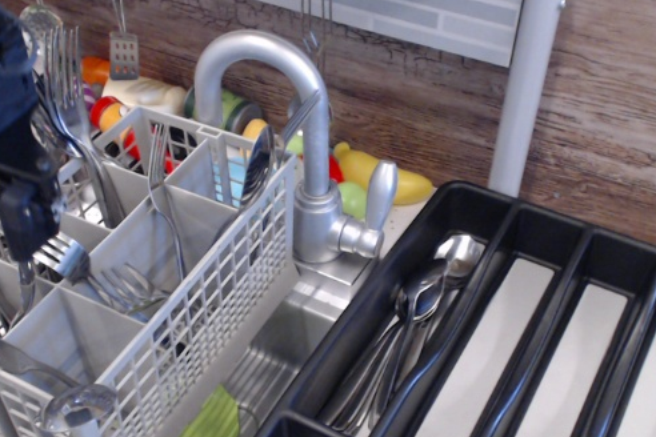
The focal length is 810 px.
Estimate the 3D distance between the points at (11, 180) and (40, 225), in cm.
3.9
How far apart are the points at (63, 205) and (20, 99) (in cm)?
5.2
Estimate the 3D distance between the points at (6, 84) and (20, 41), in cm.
2.0
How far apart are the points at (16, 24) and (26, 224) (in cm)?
8.8
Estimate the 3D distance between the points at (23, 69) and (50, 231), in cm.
8.3
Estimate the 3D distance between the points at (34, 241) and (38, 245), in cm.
0.5
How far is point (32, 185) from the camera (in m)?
0.37
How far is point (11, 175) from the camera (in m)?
0.36
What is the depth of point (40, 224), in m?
0.40
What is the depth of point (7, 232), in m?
0.38
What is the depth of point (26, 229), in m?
0.38
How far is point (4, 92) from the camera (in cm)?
36.0
